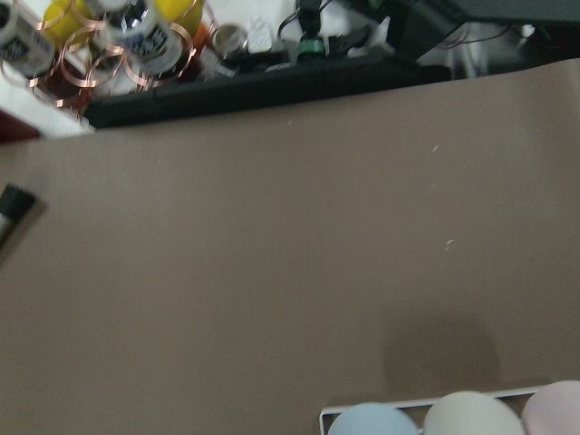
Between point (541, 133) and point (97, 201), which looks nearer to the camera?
point (541, 133)

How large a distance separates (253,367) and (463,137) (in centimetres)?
33.0

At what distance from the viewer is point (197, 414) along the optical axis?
0.434 metres

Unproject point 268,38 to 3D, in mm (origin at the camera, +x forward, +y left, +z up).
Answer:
(539, 28, 232)

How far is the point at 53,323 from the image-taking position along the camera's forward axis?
1.569 feet

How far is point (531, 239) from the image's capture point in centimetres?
42.1

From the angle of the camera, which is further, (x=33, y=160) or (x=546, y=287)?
(x=33, y=160)

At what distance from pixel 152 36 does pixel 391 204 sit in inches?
12.96

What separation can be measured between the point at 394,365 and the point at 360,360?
0.034 metres

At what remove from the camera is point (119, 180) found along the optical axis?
1.656 ft

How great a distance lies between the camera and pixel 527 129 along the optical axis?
0.444 m

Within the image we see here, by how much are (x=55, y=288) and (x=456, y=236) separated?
449 mm

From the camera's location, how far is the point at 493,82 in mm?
459

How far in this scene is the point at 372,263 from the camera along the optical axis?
1.444 feet

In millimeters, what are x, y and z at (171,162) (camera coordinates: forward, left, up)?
(500, 141, 68)

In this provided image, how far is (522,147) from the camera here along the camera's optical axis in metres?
0.441

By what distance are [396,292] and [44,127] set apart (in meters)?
0.516

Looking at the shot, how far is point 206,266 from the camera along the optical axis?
1.529 ft

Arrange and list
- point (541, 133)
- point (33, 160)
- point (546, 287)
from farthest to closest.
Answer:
point (33, 160) > point (541, 133) > point (546, 287)

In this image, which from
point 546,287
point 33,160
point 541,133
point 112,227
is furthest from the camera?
point 33,160

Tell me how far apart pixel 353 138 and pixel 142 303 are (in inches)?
11.75

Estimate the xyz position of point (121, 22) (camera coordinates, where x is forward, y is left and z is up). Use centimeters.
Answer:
(46.4, 18.6, 21.9)

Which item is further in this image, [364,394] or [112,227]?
[112,227]
